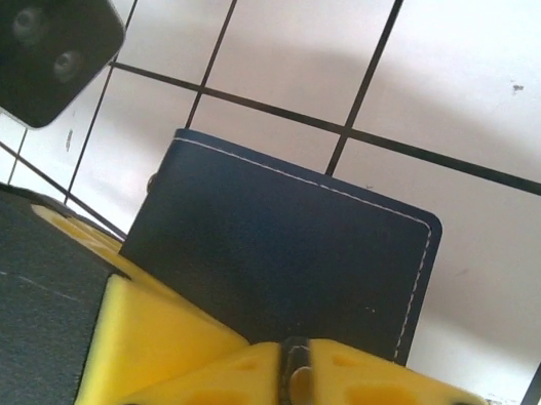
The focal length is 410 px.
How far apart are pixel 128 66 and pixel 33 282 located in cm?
24.1

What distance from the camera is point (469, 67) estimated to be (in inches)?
5.88

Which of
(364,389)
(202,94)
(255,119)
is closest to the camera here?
(364,389)

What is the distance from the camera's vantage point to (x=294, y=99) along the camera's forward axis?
0.195 m

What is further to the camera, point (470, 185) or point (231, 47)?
point (231, 47)

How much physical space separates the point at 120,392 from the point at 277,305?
3.9cm

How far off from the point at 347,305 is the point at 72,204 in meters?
0.257

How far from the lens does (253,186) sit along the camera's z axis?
0.103m

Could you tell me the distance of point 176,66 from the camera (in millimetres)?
253

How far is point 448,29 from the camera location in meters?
0.157

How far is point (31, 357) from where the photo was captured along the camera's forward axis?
0.072 meters

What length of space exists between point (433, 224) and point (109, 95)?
259 millimetres

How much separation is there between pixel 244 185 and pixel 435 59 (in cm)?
10.4

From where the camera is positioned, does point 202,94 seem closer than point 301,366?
No

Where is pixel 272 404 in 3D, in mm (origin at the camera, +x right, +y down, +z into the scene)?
(0, 32, 63)

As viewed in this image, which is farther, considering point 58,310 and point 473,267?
point 473,267

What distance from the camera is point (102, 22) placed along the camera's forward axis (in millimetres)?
122

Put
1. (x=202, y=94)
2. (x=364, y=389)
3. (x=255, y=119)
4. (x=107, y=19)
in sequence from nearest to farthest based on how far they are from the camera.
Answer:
(x=364, y=389)
(x=107, y=19)
(x=255, y=119)
(x=202, y=94)

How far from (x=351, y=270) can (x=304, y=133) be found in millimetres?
103

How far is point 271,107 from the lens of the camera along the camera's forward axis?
0.204m

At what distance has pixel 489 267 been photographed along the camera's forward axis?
0.441 feet

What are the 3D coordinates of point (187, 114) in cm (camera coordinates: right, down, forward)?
(-4.8, -5.1, 23.9)

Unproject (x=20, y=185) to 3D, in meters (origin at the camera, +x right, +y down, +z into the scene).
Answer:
(-0.213, -0.015, 0.351)
